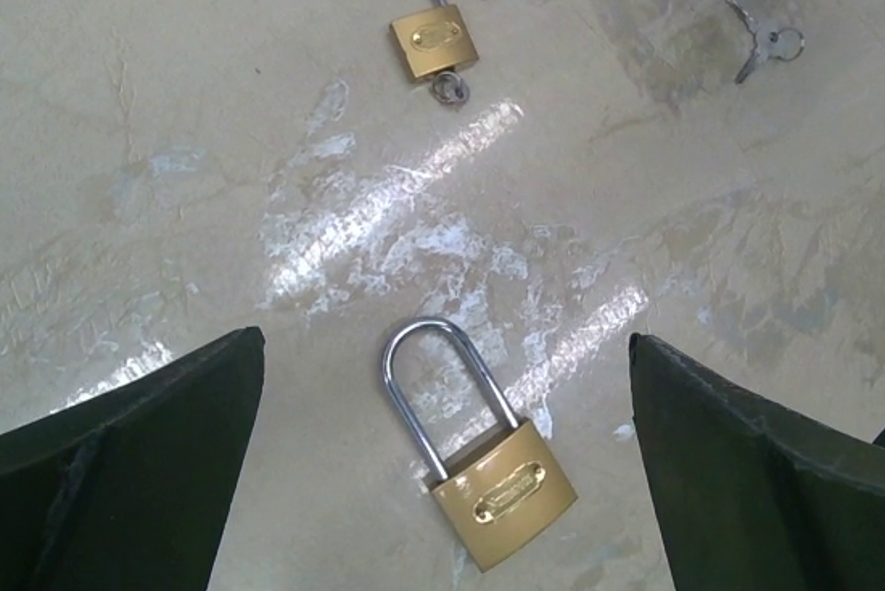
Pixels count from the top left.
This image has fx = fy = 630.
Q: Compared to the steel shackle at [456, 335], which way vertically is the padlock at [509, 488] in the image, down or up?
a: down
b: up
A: a
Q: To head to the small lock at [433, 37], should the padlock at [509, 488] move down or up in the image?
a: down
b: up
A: b
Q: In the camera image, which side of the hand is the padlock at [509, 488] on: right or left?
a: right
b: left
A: a
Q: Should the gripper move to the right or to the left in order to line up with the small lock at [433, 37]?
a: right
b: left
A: b
